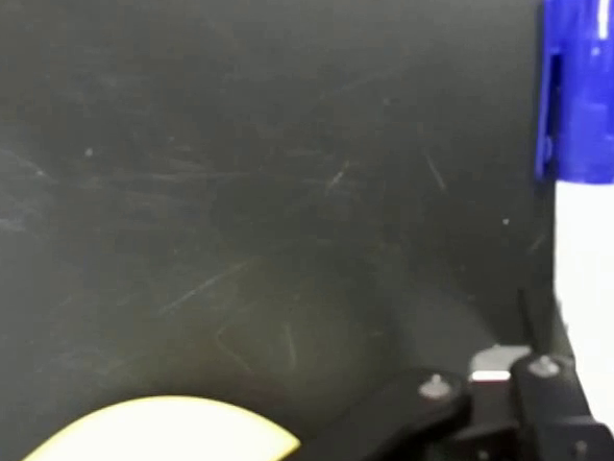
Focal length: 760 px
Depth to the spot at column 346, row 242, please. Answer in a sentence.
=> The depth at the spot at column 346, row 242 is 6.8 inches.
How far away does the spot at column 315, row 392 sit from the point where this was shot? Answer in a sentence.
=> Seen from the camera, the spot at column 315, row 392 lies at a depth of 7.2 inches.
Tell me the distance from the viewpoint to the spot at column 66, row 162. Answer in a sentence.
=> The spot at column 66, row 162 sits 7.1 inches from the camera.
